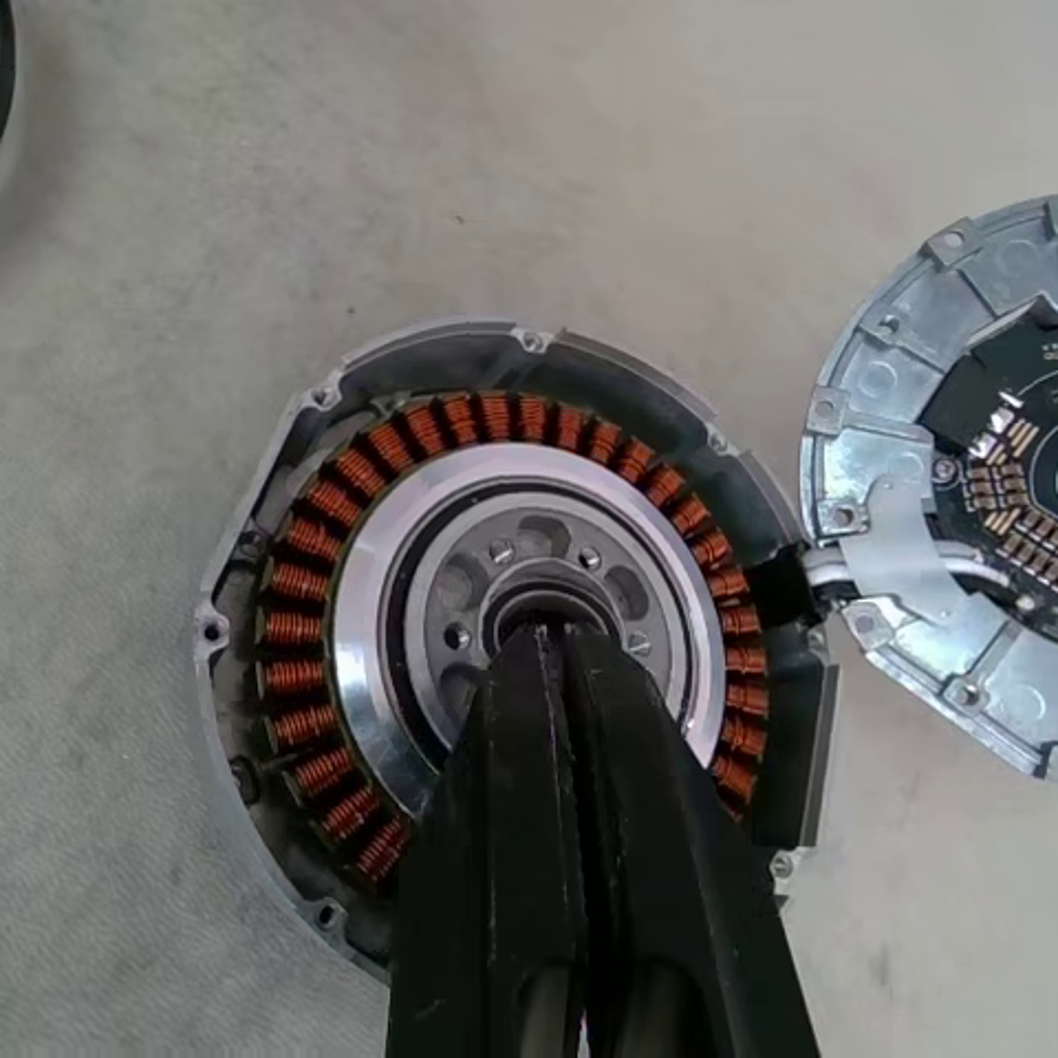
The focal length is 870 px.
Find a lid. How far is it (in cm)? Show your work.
Position in the image: (990, 439)
Endpoints: (987, 217), (987, 746)
Span in the image = 746 − 217 = 529 px
Actual span ≈ 8.1 cm
Depth = focal length × actual span ÷ span in the image = 870 × 8.1 ÷ 529 = 13.3 cm
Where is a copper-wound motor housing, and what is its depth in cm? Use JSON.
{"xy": [369, 583], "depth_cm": 11.0}
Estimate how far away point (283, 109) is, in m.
0.159
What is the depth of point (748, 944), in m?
0.059
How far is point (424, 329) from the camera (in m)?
0.122
